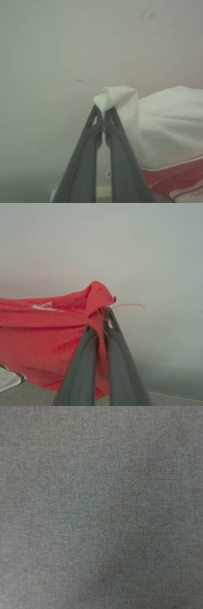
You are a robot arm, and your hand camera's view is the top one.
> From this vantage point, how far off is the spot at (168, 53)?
9.2 inches.
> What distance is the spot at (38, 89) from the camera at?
10.9 inches.
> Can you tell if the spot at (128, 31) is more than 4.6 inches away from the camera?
Yes.
